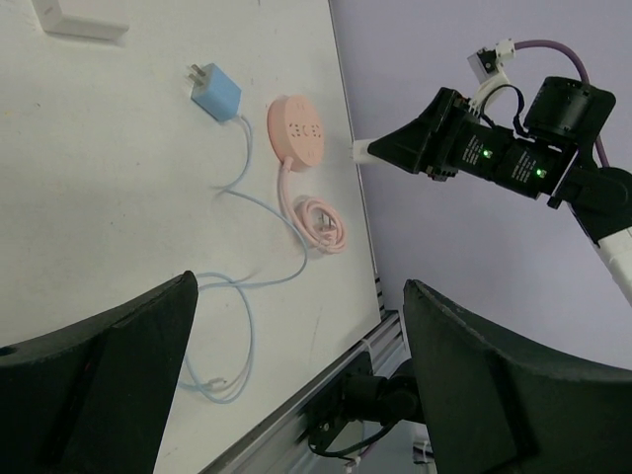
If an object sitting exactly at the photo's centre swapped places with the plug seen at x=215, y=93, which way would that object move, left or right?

left

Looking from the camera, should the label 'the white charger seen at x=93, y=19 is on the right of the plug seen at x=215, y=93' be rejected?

yes

